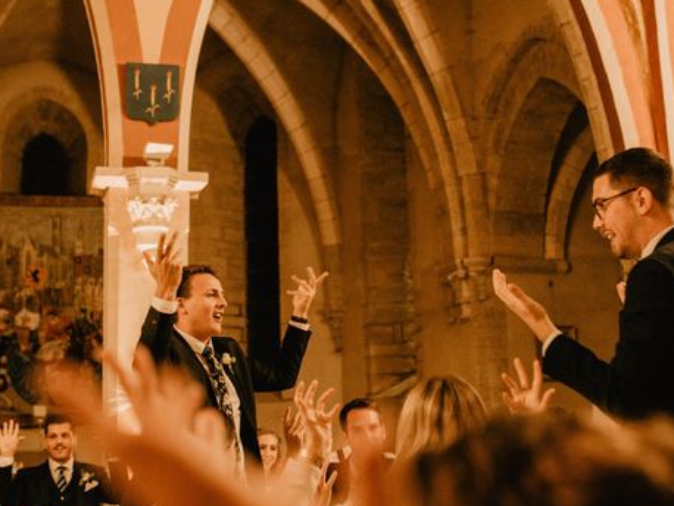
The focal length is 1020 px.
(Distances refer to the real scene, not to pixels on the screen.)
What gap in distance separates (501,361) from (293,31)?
5615 mm

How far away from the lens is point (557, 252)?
1270cm

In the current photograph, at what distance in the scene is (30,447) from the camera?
13.8 meters

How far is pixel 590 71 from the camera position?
28.7 feet

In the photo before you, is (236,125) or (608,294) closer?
(608,294)

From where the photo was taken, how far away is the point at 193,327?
3.40 metres

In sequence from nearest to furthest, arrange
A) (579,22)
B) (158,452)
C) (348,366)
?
(158,452), (579,22), (348,366)

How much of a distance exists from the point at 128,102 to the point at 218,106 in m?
8.68

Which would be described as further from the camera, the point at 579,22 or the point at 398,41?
the point at 398,41

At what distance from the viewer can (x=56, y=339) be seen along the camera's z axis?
14.4m

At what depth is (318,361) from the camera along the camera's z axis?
47.7 feet

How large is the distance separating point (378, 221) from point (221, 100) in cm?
345

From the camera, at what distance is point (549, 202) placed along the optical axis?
12845 mm

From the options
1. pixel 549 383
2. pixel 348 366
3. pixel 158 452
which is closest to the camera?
pixel 158 452

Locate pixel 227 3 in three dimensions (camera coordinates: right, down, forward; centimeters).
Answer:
(-149, -339, 1385)

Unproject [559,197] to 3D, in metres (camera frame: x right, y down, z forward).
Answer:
(2.79, -0.69, 12.80)

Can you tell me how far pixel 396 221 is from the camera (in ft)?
46.1

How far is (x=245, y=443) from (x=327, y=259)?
1107 centimetres

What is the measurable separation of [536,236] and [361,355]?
9.74ft

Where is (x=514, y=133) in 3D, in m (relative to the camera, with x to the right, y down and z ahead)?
(2.10, -1.42, 12.08)

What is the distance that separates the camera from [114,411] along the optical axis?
5519mm

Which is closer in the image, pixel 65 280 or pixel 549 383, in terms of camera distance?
pixel 549 383

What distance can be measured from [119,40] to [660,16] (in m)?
4.50
